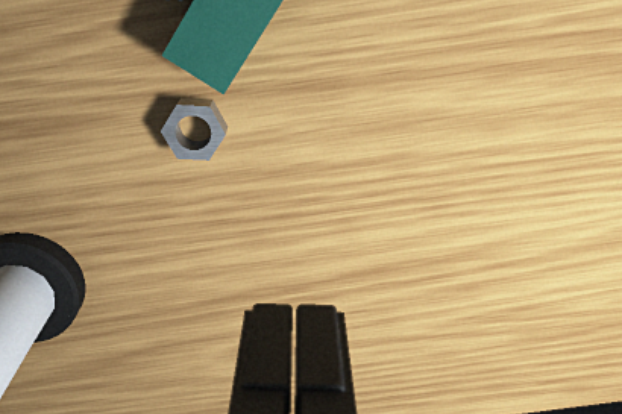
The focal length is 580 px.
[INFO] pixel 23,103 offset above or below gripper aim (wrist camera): up 3 mm
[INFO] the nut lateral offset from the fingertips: left 78 mm
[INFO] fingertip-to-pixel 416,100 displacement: right 84 mm, then up 4 mm, then forward 280 mm
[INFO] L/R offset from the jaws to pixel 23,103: left 192 mm
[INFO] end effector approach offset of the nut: 262 mm
